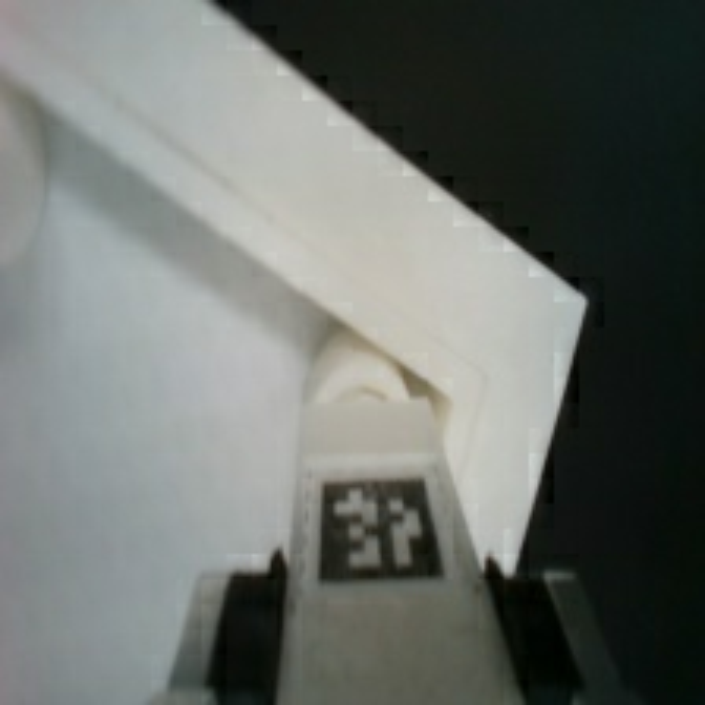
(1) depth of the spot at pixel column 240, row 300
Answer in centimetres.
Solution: I'd say 15.4 cm.
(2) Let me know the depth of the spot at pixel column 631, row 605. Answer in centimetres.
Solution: The camera is 17.5 cm from the spot at pixel column 631, row 605.
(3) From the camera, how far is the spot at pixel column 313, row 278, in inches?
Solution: About 5.1 in from the camera.
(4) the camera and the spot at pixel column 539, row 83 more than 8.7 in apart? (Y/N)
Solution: N
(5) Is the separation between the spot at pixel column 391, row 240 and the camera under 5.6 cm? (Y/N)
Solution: N
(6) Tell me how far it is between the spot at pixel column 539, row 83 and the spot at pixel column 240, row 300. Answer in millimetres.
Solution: 99 mm or so.
